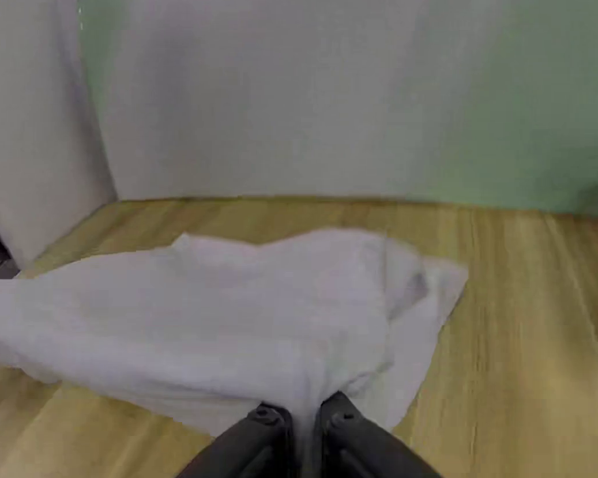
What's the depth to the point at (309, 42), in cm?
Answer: Roughly 41.7 centimeters.
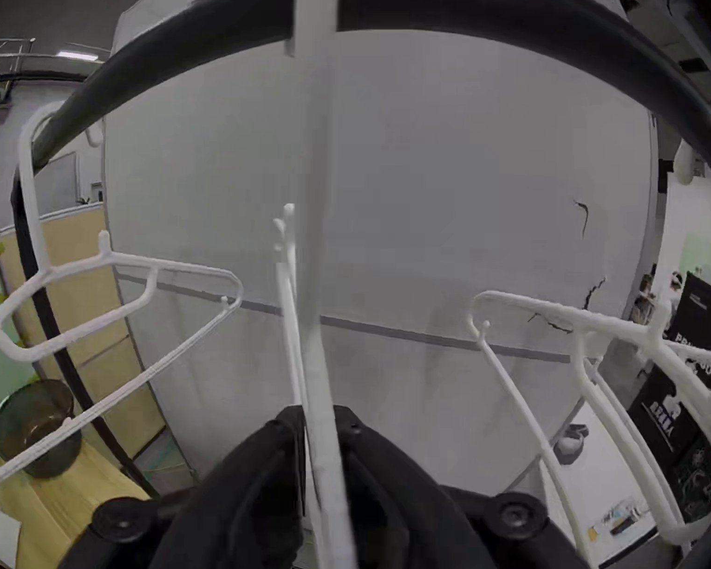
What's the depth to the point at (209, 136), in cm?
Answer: Roughly 35.9 centimeters.
